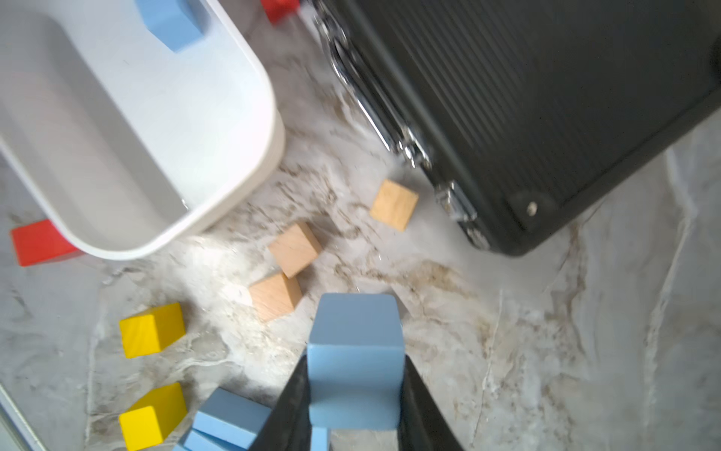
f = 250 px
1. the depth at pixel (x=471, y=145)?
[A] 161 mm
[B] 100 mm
[A] 161 mm
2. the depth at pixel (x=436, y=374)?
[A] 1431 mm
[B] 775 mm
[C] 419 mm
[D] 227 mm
[D] 227 mm
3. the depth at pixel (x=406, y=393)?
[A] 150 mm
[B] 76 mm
[B] 76 mm
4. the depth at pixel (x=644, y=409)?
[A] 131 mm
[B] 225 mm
[B] 225 mm
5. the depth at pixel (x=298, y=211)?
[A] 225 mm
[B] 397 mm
[A] 225 mm
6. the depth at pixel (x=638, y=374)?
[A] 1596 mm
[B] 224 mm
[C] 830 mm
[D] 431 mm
[B] 224 mm
